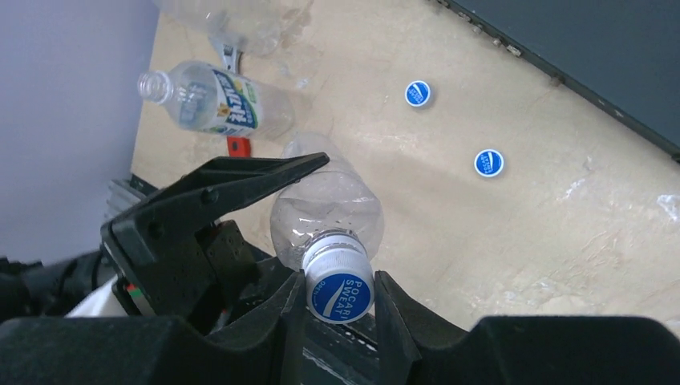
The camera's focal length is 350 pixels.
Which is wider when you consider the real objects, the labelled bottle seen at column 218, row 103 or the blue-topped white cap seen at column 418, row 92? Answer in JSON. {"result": "labelled bottle"}
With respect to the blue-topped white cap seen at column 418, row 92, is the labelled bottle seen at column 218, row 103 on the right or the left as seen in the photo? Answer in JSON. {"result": "left"}
